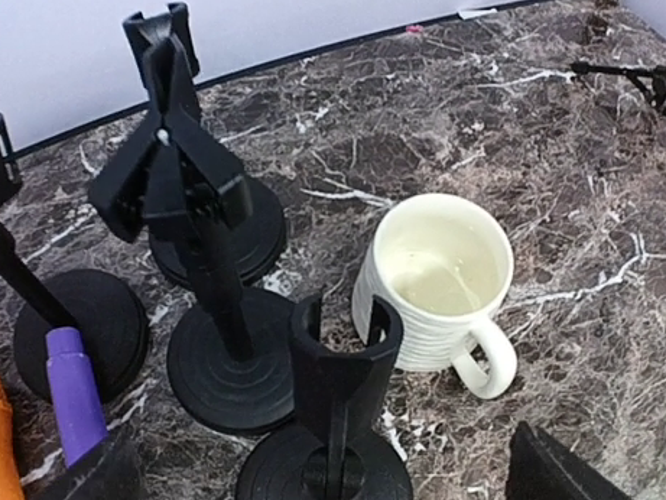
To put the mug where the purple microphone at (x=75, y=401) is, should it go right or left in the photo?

Left

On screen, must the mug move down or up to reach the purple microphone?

Down

